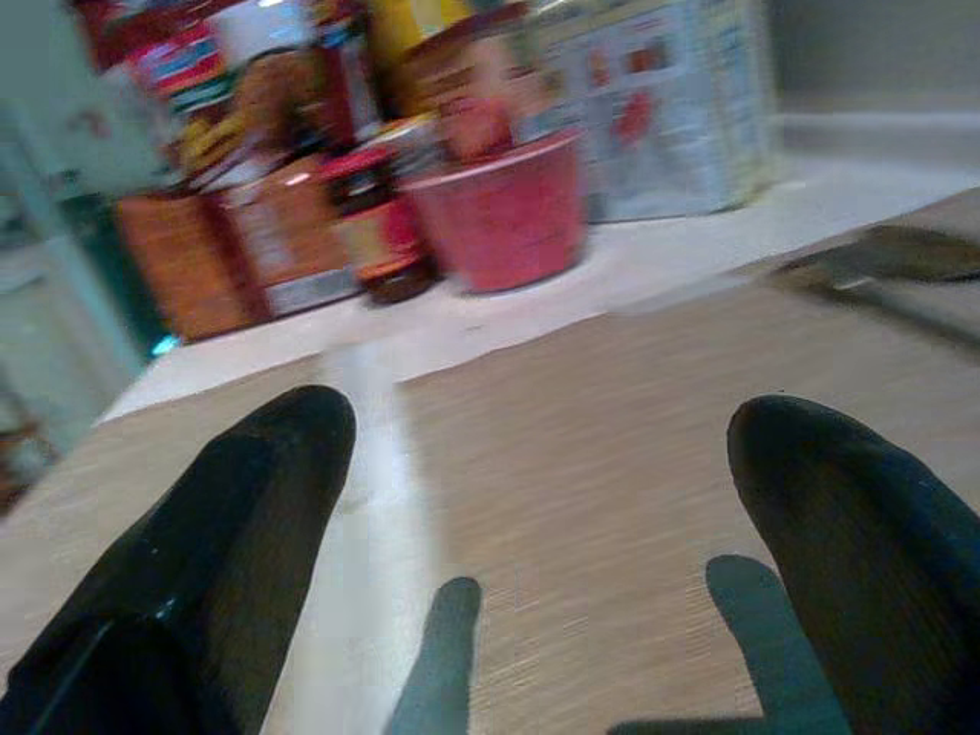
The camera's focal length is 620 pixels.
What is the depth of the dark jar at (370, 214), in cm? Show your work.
Actual size ≈ 10.6 cm
Endpoints: (349, 155), (402, 299)
Apparent size = √((402 - 349)² + (299 - 155)²) = 153 px
Distance from the camera = focal length · actual size / apparent size = 620 · 10.6 / 153 = 43.0 cm
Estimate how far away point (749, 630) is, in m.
0.138
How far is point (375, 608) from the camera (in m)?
0.177
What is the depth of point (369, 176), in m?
0.428
